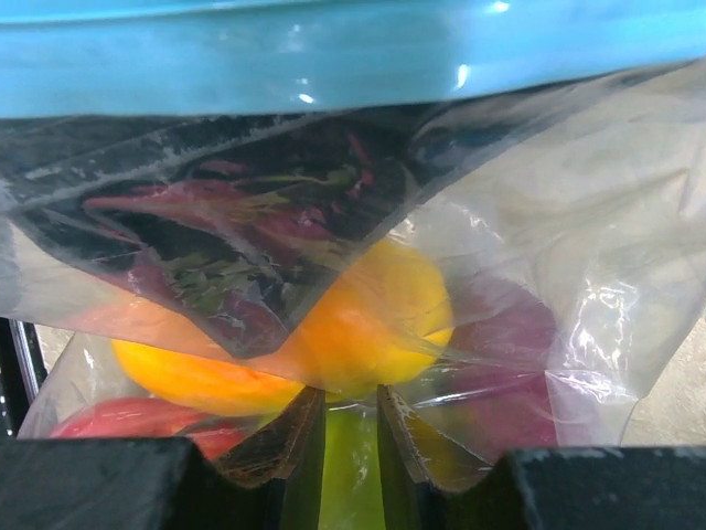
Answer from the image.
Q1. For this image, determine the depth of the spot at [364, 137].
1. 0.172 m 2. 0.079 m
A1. 2. 0.079 m

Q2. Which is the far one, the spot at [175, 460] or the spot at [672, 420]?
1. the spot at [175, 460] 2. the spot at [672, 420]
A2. 2. the spot at [672, 420]

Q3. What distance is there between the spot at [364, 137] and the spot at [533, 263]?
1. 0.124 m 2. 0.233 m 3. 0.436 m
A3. 1. 0.124 m

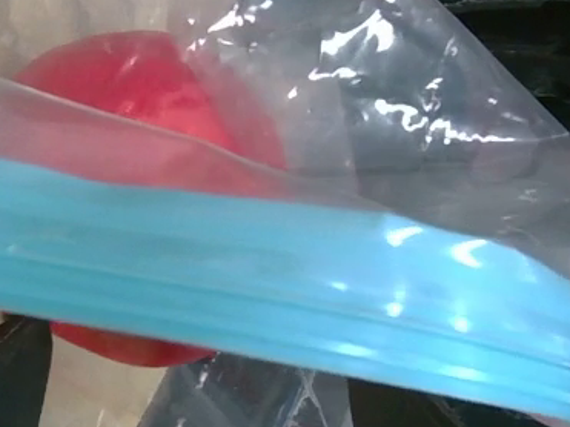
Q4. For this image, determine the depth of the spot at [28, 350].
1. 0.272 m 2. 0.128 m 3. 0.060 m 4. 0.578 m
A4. 2. 0.128 m

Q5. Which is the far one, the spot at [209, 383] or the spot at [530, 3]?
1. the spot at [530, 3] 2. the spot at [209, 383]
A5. 2. the spot at [209, 383]

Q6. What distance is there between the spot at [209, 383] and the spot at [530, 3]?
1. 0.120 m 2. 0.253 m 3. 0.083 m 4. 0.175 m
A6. 4. 0.175 m

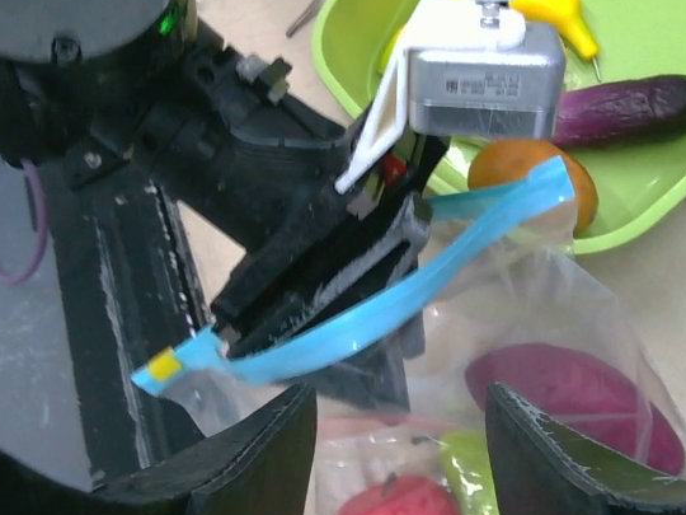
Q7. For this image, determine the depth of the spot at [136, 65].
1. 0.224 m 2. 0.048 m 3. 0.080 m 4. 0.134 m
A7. 4. 0.134 m

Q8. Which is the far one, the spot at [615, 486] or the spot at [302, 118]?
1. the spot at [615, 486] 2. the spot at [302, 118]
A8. 2. the spot at [302, 118]

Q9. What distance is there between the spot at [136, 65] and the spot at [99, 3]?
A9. 0.016 m.

